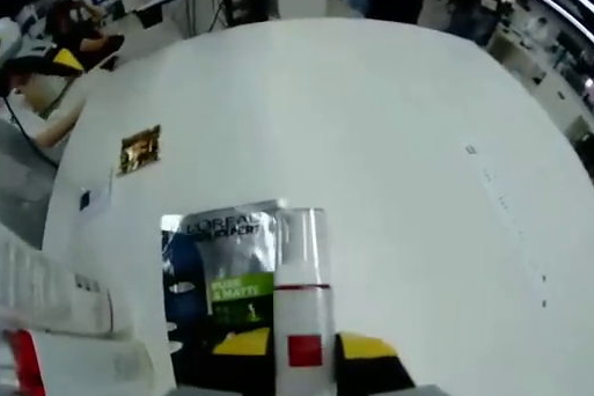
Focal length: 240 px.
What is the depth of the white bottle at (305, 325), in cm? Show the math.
Actual size ≈ 2.7 cm
Opposite edges: (273, 325), (334, 325)
Size in the image = 334 - 273 = 61 px
Distance from the camera = focal length × actual size / size in the image = 240 × 2.7 / 61 = 10.6 cm
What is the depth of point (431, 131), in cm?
26.9
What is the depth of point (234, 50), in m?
0.34
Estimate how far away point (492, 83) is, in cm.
38.1
